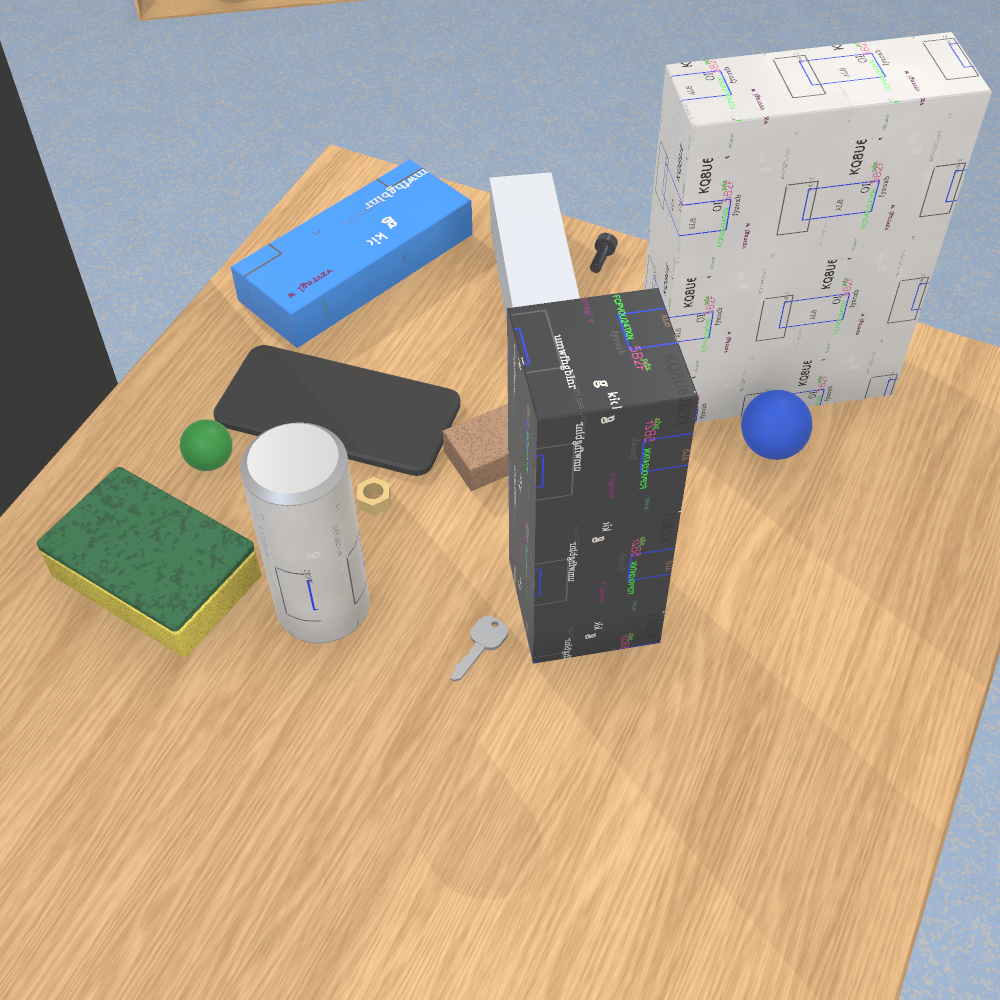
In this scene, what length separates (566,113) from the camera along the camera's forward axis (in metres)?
2.572

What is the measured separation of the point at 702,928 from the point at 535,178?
518 millimetres

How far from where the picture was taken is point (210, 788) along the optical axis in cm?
70.0

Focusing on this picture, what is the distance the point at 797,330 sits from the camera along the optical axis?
0.799 meters

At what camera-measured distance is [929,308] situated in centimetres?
223.6

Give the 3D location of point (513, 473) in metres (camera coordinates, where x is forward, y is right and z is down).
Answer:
(0.699, 0.007, -0.014)

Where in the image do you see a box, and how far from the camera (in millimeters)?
(352, 252), 905 millimeters

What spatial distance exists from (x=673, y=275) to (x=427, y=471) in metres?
0.194

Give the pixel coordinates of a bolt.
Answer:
(603, 250)

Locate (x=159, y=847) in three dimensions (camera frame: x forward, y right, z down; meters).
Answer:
(0.680, -0.172, 0.176)

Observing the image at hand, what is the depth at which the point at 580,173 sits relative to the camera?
2461 millimetres

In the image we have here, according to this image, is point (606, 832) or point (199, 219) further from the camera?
point (199, 219)

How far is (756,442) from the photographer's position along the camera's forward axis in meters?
0.810

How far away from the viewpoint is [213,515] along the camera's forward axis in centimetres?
81.0

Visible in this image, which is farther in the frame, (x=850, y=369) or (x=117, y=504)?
(x=850, y=369)

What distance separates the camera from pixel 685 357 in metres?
0.801

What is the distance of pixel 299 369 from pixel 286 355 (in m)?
0.016

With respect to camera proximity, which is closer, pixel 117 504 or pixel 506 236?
pixel 117 504

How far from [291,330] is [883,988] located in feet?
1.738
